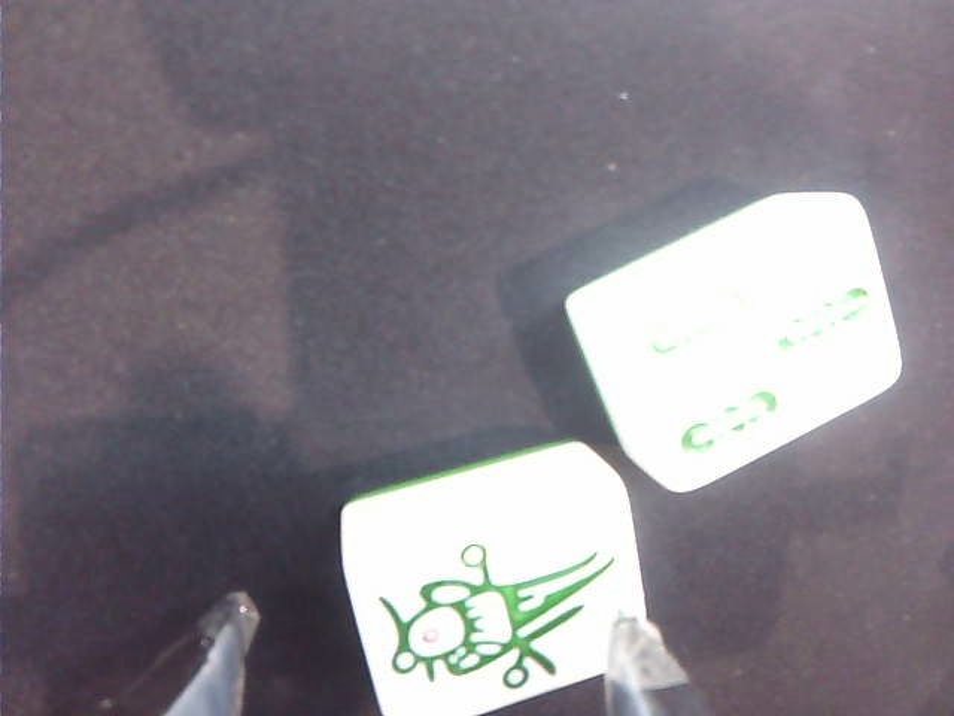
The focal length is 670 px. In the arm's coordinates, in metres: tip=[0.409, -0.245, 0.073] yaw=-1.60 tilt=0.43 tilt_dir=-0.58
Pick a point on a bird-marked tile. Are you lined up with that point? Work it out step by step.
Bird-marked tile: pixel (492, 595)
Spot straight below the gripper: (418, 611)
Error right in the picture ≈ 0.011 m
Error up in the picture ≈ 0.001 m
Picture right, in the arm's axes = (cos(yaw), sin(yaw)) = (cos(-1.60), sin(-1.60)) = (-0.029, -1.000)
Picture up, in the arm's axes = (-sin(yaw), cos(yaw)) = (1.000, -0.029)
Move = error right × picture right + error up × picture up = 0.011 × (-0.029, -1.000) + 0.001 × (1.000, -0.029) = (0.001, -0.011) m
Goal = tip + move = (0.409, -0.245) + (0.001, -0.011) = (0.410, -0.256) m
Length of the move = √(0.001² + (-0.011)²) = 0.011 m
Lined up (within 0.02 m)? 0.011 < 0.02, so yes
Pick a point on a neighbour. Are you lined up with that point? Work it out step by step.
Neighbour: pixel (737, 334)
Spot straight below the gripper: (418, 611)
Error right in the picture ≈ 0.047 m
Error up in the picture ≈ 0.041 m
Picture right, in the arm's axes = (cos(yaw), sin(yaw)) = (cos(-1.60), sin(-1.60)) = (-0.029, -1.000)
Picture up, in the arm's axes = (-sin(yaw), cos(yaw)) = (1.000, -0.029)
Move = error right × picture right + error up × picture up = 0.047 × (-0.029, -1.000) + 0.041 × (1.000, -0.029) = (0.040, -0.048) m
Goal = tip + move = (0.409, -0.245) + (0.040, -0.048) = (0.449, -0.293) m
Length of the move = √(0.040² + (-0.048)²) = 0.062 m
Lined up (within 0.02 m)? 0.062 ≥ 0.02, so no
